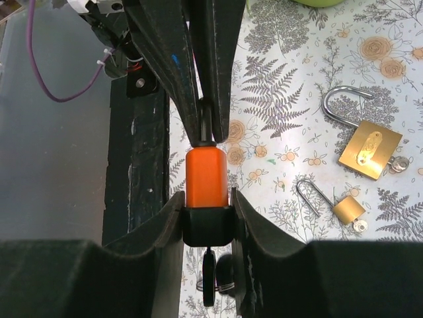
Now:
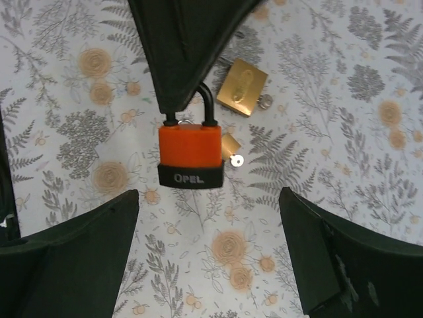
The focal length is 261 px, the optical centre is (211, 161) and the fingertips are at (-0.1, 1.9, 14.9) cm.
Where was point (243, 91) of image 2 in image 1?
[370, 153]
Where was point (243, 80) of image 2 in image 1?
[370, 142]
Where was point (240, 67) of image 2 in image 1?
[367, 129]
